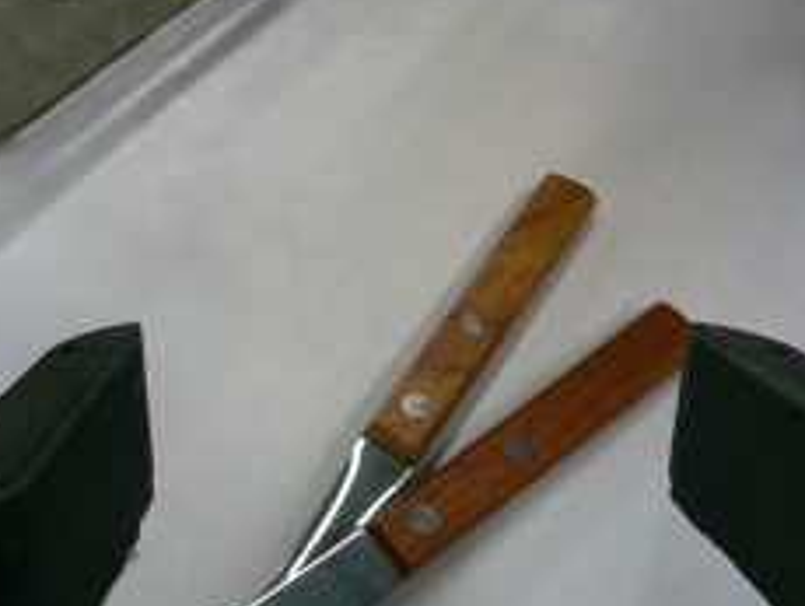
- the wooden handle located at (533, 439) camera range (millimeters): 161
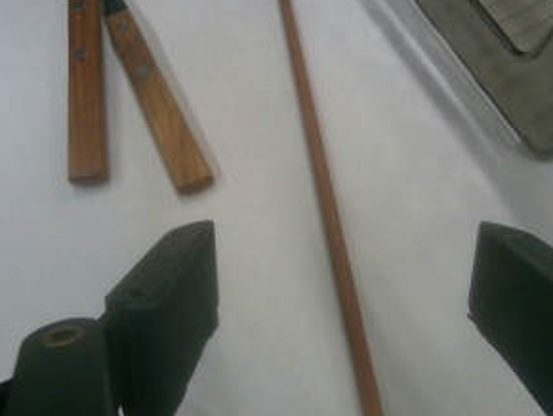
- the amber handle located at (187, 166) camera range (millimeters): 174
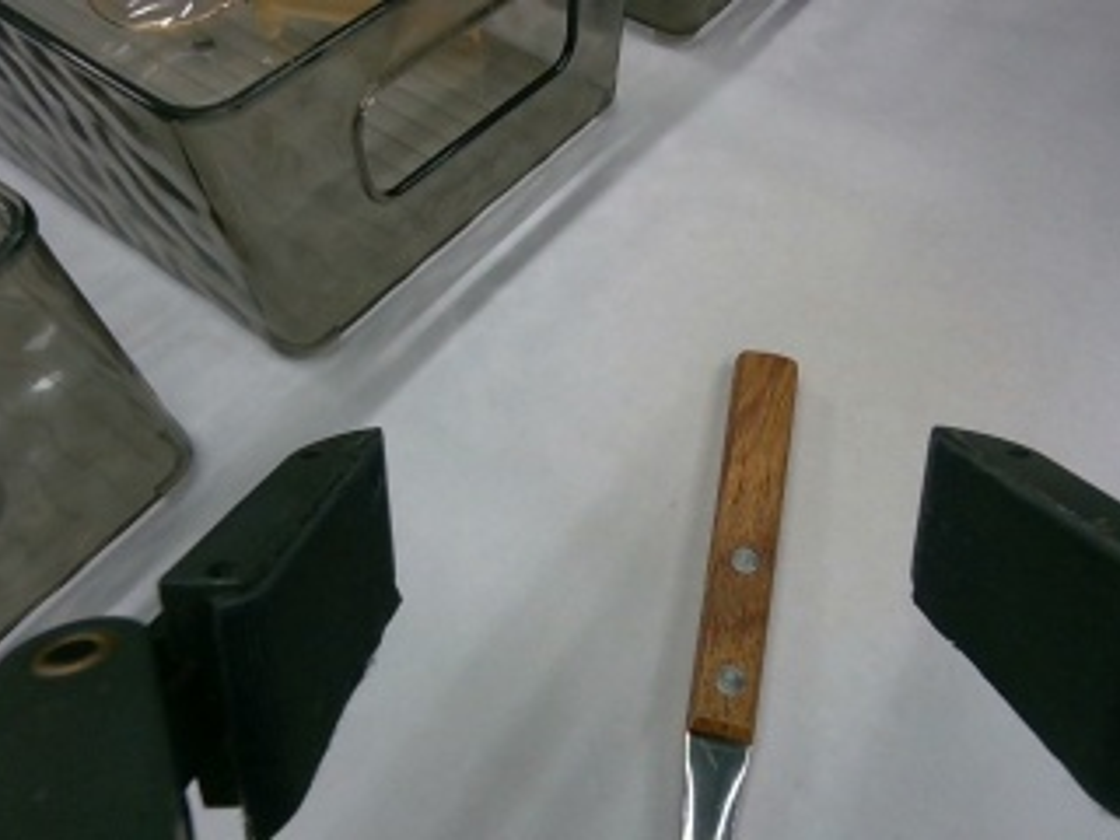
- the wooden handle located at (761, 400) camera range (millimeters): 191
